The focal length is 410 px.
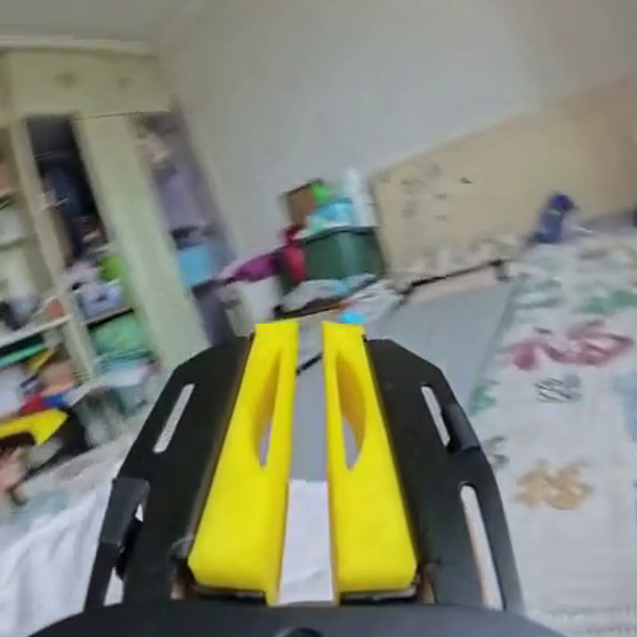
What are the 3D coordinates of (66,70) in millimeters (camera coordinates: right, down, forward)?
(-1659, -1660, 2163)

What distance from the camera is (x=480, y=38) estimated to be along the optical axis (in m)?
1.643

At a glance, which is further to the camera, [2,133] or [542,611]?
[2,133]

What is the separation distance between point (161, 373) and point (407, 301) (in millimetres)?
1718

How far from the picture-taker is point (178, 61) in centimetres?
265.8

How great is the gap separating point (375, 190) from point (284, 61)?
39.51 inches

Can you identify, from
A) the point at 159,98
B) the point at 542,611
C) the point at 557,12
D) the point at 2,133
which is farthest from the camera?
the point at 159,98

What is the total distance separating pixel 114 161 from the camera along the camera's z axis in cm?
239.6

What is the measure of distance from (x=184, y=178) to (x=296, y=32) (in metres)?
1.326

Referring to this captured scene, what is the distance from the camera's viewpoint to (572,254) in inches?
49.39

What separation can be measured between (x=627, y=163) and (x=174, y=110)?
2.908 metres

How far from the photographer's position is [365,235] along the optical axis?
216.7 centimetres

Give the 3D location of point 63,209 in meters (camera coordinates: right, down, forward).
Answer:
(-1.536, -0.671, 2.176)

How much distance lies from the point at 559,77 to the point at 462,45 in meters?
0.486

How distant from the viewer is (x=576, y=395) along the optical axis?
1.448 feet

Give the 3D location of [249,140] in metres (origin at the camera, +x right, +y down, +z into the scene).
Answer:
(-0.437, -1.145, 2.509)

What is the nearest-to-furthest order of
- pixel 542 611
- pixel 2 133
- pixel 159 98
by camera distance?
pixel 542 611
pixel 2 133
pixel 159 98

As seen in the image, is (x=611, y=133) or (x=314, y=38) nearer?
(x=611, y=133)

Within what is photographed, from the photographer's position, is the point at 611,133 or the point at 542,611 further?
the point at 611,133

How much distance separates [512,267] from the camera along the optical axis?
4.519ft

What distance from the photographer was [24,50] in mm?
1934

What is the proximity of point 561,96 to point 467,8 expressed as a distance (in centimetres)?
63.6

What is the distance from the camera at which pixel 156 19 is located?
2.468 metres
